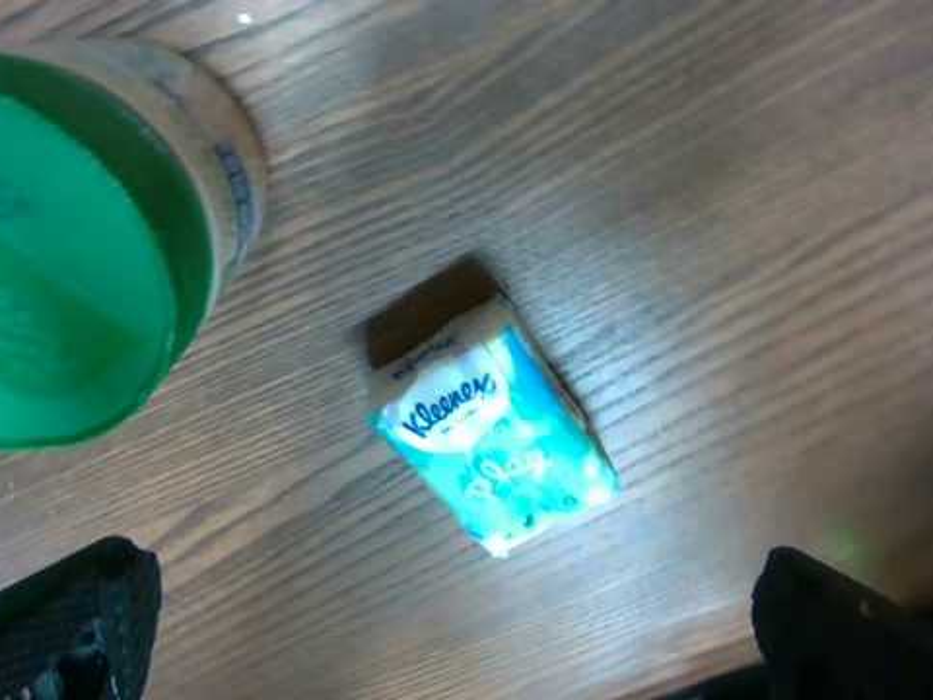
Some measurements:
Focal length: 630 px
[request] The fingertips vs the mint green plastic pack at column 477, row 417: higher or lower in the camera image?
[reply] lower
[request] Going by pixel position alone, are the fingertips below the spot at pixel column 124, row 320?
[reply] yes
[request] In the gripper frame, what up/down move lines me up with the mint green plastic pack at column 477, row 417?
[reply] down by 26 millimetres
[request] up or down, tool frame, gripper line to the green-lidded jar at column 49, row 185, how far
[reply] up by 53 millimetres
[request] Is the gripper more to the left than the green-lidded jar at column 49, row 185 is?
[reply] no
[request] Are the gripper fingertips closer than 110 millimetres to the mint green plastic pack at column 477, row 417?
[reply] yes
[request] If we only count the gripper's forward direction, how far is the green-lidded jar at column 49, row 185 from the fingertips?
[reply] approximately 24 millimetres
